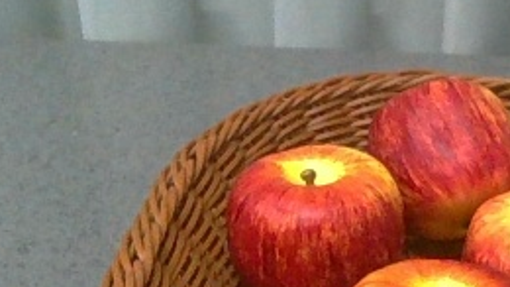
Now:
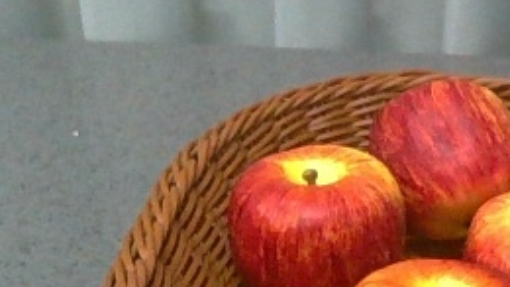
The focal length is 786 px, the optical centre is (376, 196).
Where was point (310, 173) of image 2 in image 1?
[309, 174]
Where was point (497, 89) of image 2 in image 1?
[496, 88]
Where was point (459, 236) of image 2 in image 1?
[459, 236]
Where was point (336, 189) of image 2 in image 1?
[334, 189]
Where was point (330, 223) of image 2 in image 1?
[328, 223]
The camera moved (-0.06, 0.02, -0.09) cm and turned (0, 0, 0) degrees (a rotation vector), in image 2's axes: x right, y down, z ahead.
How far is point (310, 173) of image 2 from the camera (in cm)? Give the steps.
Same point in image 1: (309, 174)
Lens distortion: small
Without the rotation = (309, 174) rotated by (0, 0, 0) degrees = (309, 174)
Shift in x = 309 - 310 = -1 px, too small to triangulate
Estimated depth ≈ 31.1 cm
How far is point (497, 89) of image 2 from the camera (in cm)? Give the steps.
Same point in image 1: (496, 88)
Lens distortion: small
Without the rotation = (496, 88) rotated by (0, 0, 0) degrees = (496, 88)
Shift in x = 496 - 497 = -1 px, too small to triangulate
Estimated depth ≈ 41.5 cm
